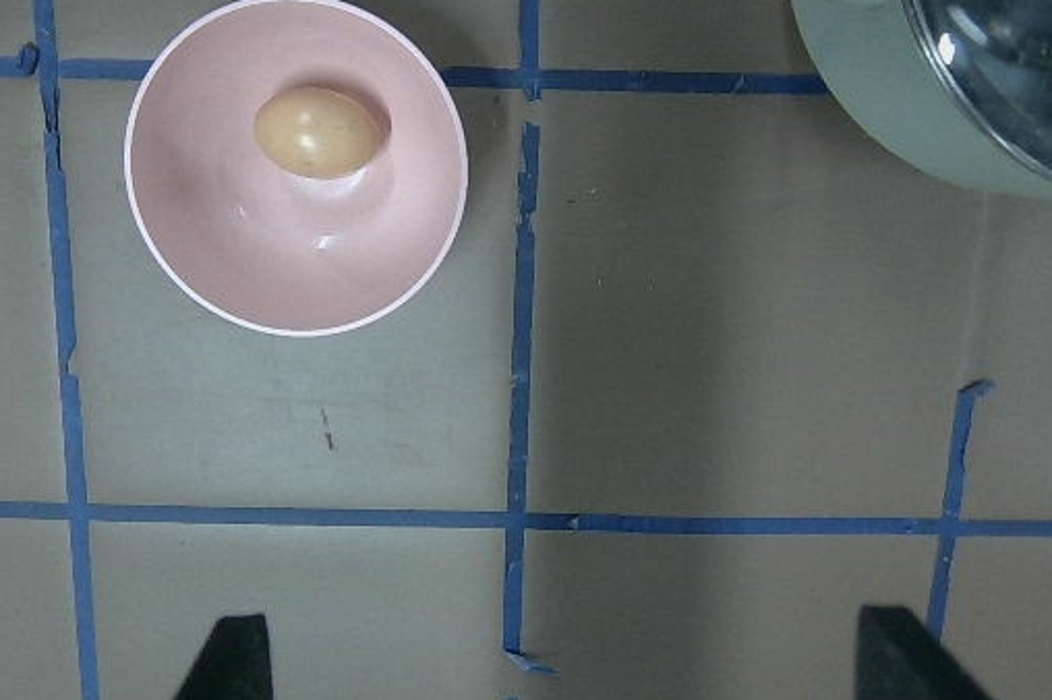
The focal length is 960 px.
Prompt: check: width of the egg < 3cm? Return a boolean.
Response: False

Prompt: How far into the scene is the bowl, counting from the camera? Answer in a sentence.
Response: The bowl appears at a camera distance of 46.7cm.

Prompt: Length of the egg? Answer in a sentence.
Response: At full length, the egg measures close to 6.1cm.

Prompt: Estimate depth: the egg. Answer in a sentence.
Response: The camera sees the egg at a depth of 44.8cm.

